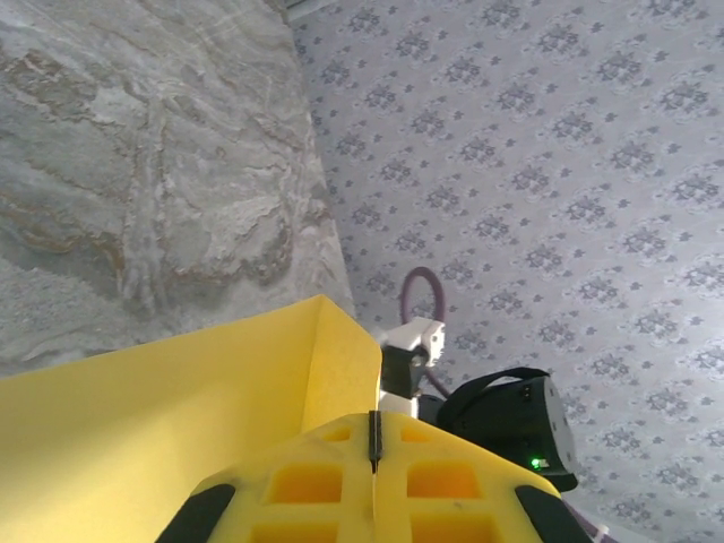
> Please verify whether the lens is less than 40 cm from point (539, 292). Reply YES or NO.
NO
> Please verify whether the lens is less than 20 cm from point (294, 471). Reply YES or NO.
YES
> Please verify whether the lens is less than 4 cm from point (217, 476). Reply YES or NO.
NO
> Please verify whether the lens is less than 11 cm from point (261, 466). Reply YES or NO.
YES
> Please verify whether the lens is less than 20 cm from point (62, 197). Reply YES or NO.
NO
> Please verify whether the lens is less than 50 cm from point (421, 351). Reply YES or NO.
YES
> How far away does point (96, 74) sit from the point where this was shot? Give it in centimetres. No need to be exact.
35 cm
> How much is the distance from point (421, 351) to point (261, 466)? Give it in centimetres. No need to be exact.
15 cm
